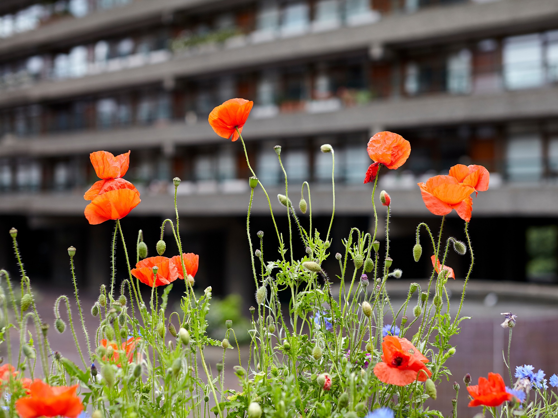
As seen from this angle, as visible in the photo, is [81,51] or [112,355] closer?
[112,355]

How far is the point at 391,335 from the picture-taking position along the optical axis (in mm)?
1449

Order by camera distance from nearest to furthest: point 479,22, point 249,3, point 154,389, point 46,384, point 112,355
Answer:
point 46,384 → point 112,355 → point 154,389 → point 479,22 → point 249,3

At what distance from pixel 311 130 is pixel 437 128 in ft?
13.6

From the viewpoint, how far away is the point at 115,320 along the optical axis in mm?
1383

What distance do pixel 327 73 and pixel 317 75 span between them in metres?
0.37

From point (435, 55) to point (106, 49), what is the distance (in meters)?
15.2

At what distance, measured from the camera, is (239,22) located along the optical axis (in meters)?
20.5

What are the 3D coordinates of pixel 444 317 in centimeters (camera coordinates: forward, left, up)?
(145, -48, -31)

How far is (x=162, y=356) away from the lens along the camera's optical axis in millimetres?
1336

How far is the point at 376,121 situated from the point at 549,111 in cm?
482

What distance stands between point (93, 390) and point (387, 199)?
0.97m

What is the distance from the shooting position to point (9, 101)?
83.5 feet

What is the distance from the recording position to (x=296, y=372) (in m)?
1.50

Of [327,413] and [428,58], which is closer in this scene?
[327,413]

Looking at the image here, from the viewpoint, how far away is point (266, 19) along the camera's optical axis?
65.0ft

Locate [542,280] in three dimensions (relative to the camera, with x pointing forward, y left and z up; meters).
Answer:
(22.84, -11.94, -3.24)

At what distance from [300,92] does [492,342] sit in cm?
1468

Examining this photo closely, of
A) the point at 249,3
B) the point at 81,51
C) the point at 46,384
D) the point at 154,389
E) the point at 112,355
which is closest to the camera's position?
the point at 46,384

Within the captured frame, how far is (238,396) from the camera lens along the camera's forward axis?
1.40 meters

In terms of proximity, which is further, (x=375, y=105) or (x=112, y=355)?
(x=375, y=105)

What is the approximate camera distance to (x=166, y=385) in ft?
4.03

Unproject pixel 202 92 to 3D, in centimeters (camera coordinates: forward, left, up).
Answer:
(2134, 325, 493)
